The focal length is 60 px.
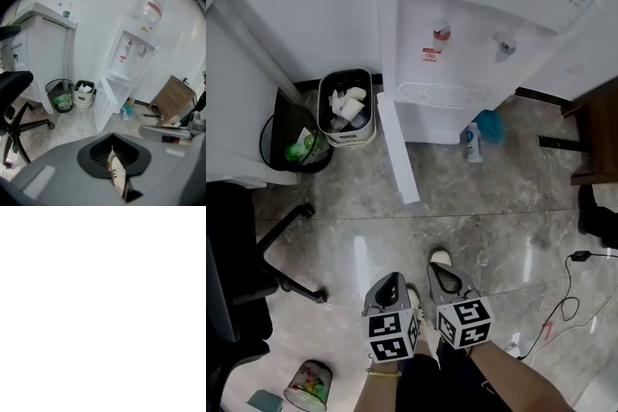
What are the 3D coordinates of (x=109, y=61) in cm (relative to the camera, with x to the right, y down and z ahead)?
(3.5, -26.7, 34.7)

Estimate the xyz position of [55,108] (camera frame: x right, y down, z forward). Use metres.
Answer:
(-0.472, 0.049, 0.528)

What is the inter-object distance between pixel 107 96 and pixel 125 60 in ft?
0.982

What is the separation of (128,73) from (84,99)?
43.5 cm

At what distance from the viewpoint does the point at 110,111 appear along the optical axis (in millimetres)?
294

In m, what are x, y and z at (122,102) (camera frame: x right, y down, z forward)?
(0.209, -0.002, 0.614)

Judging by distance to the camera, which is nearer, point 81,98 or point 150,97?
point 81,98

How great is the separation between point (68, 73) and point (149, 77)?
1.003 meters

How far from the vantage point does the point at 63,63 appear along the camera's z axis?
0.525 meters

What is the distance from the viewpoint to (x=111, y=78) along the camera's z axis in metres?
0.416

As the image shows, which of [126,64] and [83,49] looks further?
[83,49]

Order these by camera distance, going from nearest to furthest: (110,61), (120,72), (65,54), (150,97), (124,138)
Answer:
(124,138) → (110,61) → (120,72) → (65,54) → (150,97)

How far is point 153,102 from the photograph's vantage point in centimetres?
81.1

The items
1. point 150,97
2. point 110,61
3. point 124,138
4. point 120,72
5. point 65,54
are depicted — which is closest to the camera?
point 124,138

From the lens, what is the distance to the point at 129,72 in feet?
1.302

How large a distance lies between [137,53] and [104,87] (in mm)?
329

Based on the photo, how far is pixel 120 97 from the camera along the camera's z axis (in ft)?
1.965

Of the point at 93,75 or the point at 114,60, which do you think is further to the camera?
the point at 93,75

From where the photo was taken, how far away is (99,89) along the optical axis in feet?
1.423

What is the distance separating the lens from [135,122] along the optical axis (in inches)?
26.05

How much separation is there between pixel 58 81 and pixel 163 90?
1.397 meters

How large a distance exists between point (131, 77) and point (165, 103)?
733 millimetres

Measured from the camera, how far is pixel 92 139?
0.081 metres
